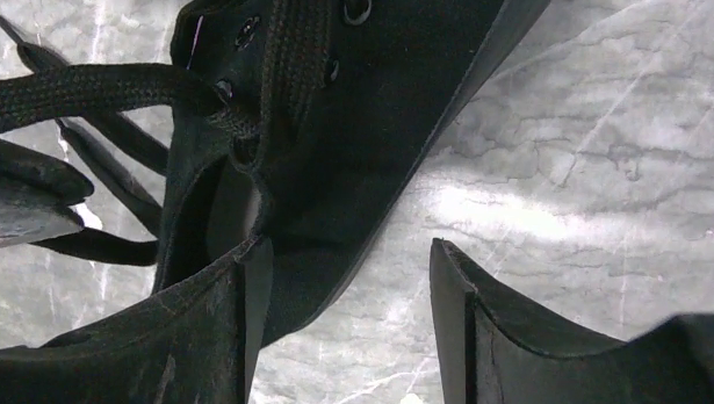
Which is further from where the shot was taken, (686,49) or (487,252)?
(487,252)

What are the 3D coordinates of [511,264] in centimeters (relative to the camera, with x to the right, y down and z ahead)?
(5.6, 2.2, 18.0)

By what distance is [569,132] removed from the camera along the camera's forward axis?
15.4cm

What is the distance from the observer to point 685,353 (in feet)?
0.114

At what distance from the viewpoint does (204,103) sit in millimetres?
108

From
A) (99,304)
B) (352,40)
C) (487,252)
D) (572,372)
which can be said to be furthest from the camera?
(99,304)

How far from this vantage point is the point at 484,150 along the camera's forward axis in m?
0.166

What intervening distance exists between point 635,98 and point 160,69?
0.420 feet

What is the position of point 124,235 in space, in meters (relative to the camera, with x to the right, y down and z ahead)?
(-0.111, 0.016, 0.244)

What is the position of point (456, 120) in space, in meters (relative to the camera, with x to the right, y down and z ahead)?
(0.033, -0.027, 0.165)

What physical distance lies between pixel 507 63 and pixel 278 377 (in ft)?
0.599

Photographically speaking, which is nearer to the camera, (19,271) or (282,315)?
(282,315)

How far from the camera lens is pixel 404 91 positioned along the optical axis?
0.131 meters

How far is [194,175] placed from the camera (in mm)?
135

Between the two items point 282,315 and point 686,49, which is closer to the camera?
point 686,49

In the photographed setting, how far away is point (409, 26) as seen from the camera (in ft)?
0.398

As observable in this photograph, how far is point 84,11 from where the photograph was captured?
0.197 meters

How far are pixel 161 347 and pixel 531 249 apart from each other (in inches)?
5.26

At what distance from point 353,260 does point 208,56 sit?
0.076 m

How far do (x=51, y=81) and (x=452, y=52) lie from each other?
0.087 m

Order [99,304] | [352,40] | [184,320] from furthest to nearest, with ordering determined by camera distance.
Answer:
[99,304] → [352,40] → [184,320]

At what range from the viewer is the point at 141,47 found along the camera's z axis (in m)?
0.195
